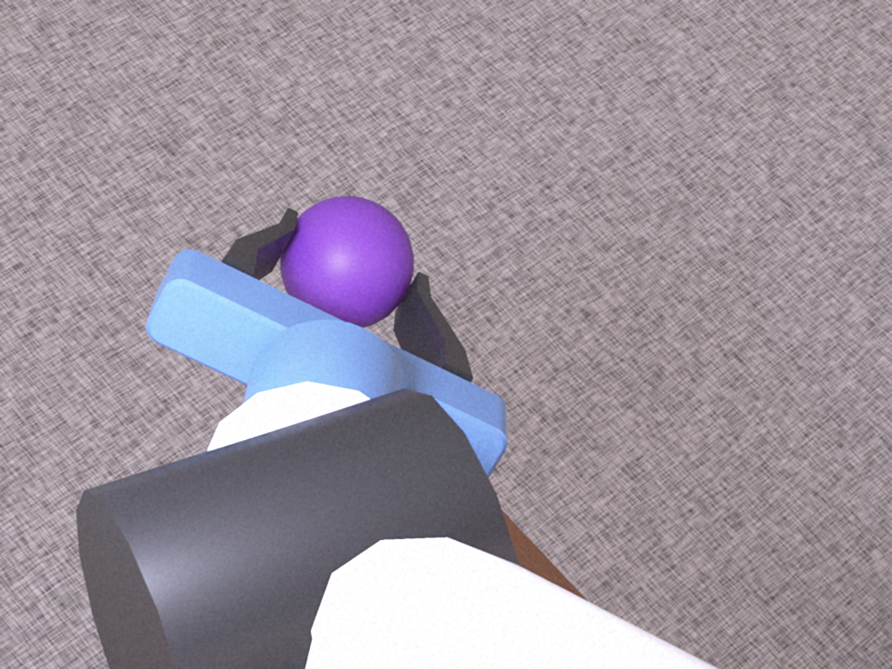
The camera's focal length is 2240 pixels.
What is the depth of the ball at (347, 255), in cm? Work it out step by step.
True size ≈ 5.3 cm
Edges: (294, 231), (409, 284)
Size in pixels = √((409 − 294)² + (284 − 231)²) = 127 px
Depth = focal length × true size / size in pixels = 2240 × 5.3 / 127 = 93.5 cm
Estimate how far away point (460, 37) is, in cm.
237.4
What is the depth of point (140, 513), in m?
0.665
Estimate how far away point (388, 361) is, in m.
0.819
